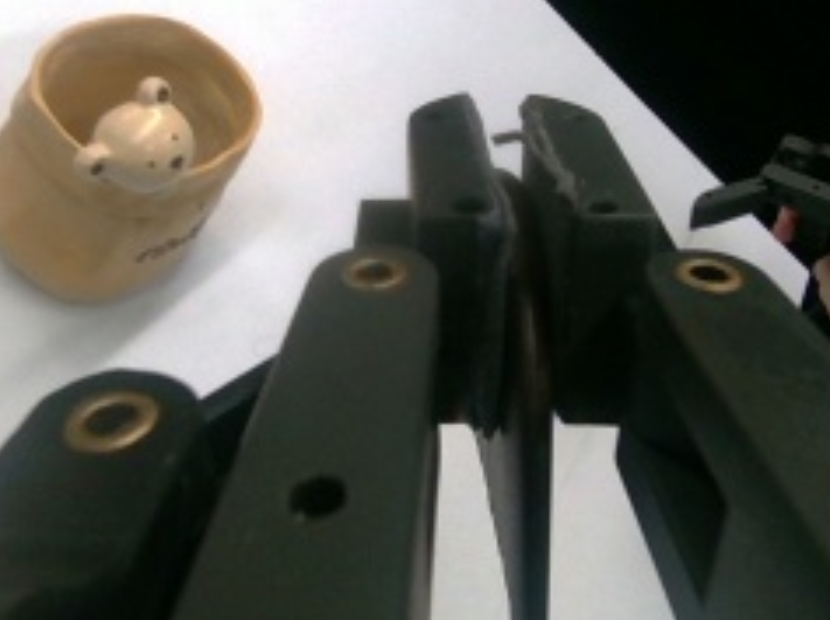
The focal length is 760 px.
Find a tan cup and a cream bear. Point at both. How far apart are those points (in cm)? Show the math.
Tan cup: at (89, 236), depth ~ 25.0 cm
Cream bear: at (134, 155), depth ~ 21.5 cm
Gap in the image plane ~ 3.7 cm
Depth gap = 25.0 - 21.5 = 3.5 cm
Total distance = sqrt(gap in the image plane**2 + depth gap**2) = sqrt(3.7**2 + 3.5**2) = 5.1 cm
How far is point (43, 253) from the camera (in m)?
0.259
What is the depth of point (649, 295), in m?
0.080
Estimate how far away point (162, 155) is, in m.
0.218
